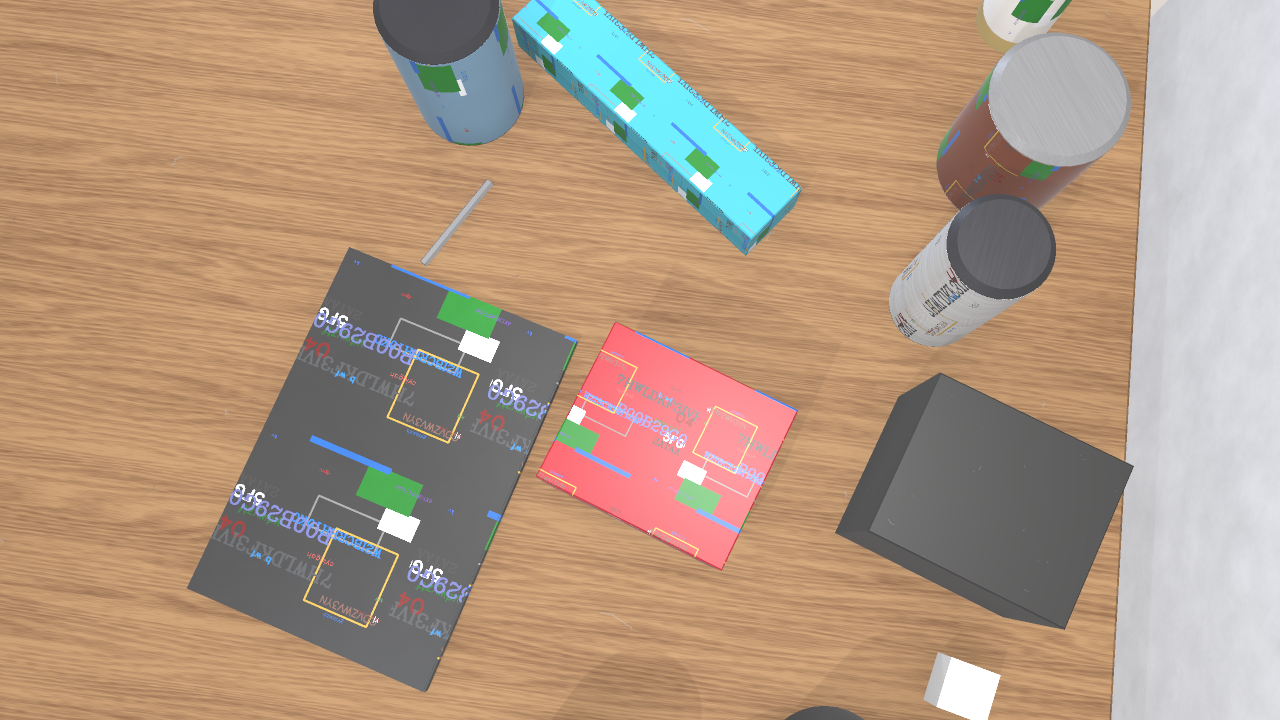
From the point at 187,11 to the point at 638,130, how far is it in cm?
30.7

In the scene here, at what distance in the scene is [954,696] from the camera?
1.901 feet

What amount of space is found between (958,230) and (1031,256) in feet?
0.121

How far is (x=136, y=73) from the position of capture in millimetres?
674

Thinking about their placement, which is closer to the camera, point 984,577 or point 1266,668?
point 984,577

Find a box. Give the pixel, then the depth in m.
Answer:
[986, 501], 0.533 m

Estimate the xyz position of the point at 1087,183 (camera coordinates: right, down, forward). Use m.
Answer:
(0.277, -0.109, 0.658)

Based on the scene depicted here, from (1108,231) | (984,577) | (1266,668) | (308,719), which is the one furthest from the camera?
(1266,668)

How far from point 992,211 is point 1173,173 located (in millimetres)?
1004

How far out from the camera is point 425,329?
2.081 feet

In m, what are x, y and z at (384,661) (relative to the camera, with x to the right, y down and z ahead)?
(-0.145, 0.171, 0.602)

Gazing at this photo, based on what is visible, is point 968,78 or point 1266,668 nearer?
point 968,78

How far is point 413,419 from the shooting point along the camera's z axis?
0.625 meters

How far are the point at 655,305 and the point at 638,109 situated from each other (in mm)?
117

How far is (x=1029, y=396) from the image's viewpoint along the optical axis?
0.635 metres

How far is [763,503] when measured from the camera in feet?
2.052

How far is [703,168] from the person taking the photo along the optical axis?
62.2 cm

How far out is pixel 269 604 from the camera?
1.993ft
